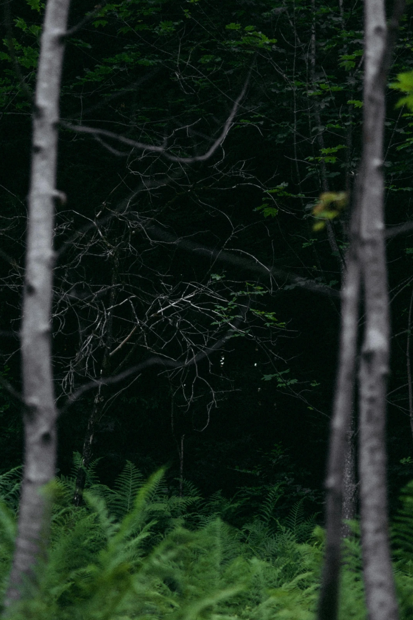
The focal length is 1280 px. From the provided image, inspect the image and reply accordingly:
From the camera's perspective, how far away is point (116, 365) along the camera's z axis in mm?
16301

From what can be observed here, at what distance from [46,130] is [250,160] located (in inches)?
401

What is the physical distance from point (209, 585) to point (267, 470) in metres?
9.54

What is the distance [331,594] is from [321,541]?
4.73 metres

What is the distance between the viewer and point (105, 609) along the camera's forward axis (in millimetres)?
4359

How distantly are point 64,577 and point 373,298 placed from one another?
2.65 metres

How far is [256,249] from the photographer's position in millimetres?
16463

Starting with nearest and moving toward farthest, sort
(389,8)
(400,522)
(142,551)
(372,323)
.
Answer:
(372,323)
(400,522)
(142,551)
(389,8)

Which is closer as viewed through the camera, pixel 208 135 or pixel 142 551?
pixel 142 551

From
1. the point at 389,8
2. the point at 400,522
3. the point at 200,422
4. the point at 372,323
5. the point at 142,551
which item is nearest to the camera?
the point at 372,323

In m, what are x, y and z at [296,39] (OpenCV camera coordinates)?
(0.97, -2.89, 13.76)

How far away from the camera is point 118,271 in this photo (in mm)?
12005

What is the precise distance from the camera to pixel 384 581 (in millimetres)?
4335

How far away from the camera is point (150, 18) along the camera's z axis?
15.5 metres

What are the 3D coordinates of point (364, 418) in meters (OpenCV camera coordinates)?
(0.55, 0.37, 4.44)

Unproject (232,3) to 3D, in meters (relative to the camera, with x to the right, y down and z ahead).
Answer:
(0.29, -3.35, 14.05)

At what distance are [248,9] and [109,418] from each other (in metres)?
5.53

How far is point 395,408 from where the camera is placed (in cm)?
1624

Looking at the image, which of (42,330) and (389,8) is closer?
(42,330)

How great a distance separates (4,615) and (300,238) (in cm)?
1207

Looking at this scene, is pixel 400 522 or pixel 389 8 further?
pixel 389 8

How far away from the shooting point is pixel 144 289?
16.0 meters

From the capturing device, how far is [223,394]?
16.7 m
